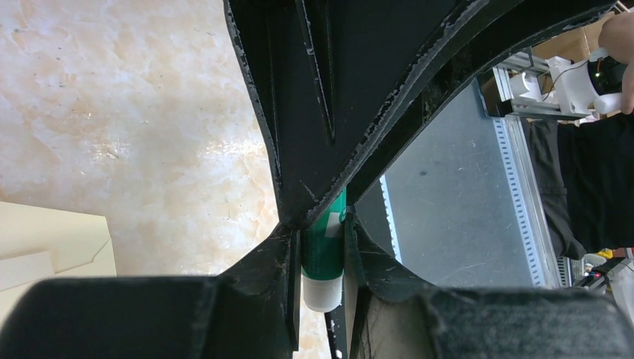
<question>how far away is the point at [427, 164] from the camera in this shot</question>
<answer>It's 51.9cm away.</answer>
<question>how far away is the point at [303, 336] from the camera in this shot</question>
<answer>It's 34.8cm away.</answer>
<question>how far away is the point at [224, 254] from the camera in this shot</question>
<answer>It's 32.0cm away.</answer>
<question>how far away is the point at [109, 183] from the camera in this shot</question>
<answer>It's 27.8cm away.</answer>
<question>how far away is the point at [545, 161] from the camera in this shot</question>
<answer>It's 88.3cm away.</answer>
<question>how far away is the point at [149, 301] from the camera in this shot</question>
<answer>It's 3.2cm away.</answer>
